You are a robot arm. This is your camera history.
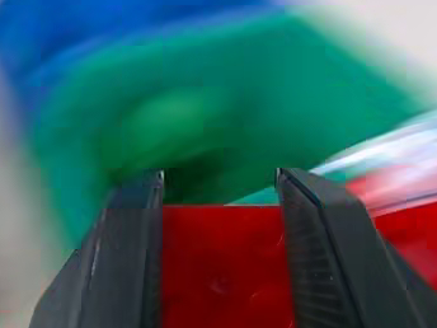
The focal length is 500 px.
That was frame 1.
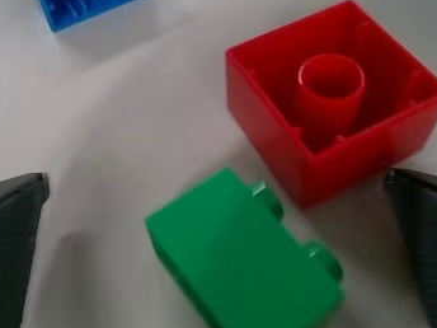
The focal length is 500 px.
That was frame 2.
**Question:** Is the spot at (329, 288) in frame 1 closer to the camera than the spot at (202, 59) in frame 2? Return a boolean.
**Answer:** True

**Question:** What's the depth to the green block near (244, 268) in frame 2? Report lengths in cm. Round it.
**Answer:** 9

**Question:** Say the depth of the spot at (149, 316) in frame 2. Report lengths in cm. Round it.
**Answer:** 10

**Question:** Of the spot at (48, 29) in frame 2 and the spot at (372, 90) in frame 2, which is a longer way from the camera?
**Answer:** spot at (48, 29) in frame 2

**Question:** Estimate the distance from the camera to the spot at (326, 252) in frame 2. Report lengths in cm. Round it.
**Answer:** 9

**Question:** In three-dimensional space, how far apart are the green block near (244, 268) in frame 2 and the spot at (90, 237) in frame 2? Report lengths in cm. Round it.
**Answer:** 4

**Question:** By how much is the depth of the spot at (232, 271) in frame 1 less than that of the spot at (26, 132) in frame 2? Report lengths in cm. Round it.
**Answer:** 3

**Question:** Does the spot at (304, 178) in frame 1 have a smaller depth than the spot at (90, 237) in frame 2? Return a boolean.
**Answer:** True

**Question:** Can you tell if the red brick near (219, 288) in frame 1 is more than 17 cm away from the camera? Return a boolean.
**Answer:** False

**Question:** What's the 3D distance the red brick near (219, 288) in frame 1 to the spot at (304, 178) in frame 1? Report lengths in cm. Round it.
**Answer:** 3

